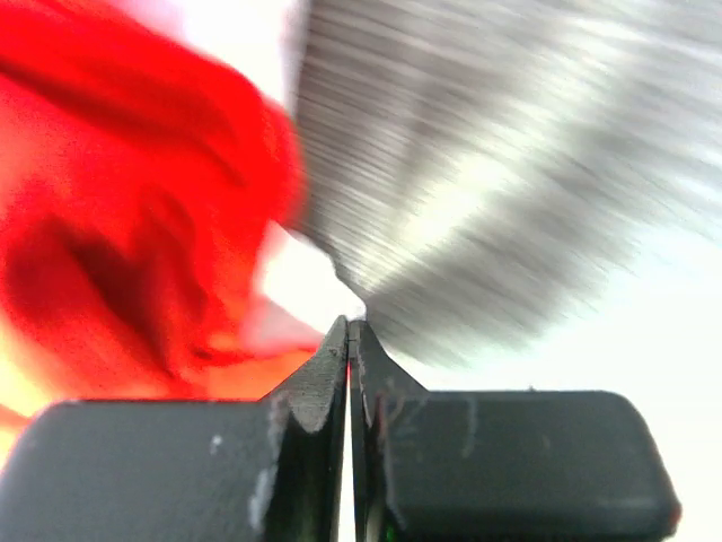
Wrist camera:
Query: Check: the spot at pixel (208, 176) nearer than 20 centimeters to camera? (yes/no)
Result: Yes.
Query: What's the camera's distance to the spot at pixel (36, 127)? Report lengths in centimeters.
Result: 14.0 centimeters or so.
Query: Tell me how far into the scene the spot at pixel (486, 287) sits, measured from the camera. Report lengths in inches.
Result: Around 4.6 inches.
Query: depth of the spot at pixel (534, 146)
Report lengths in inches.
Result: Maybe 3.7 inches.
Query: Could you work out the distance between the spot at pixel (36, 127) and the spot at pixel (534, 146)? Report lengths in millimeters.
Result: Around 149 millimeters, point to point.
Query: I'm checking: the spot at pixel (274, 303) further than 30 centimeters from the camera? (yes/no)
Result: No.
